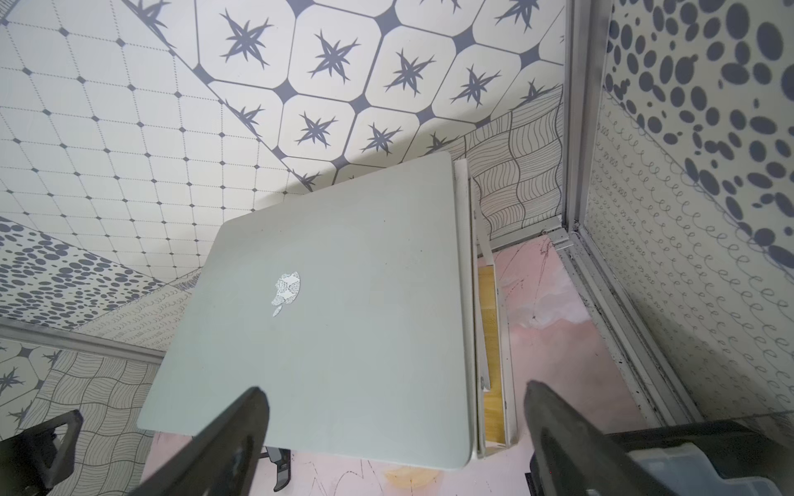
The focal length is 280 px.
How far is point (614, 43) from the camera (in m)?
0.297
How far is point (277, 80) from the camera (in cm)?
32.0
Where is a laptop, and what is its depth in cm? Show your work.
Position in the image: (324, 315)
Opposite edges: (303, 450), (337, 184)
Size in pixels = sqrt((337 - 303)^2 + (450 - 184)^2) = 268 px
Physical size: about 20.9 cm
Distance from the camera = focal length * physical size / size in pixels = 280 * 20.9 / 268 = 21.8 cm
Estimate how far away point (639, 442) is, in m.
0.260
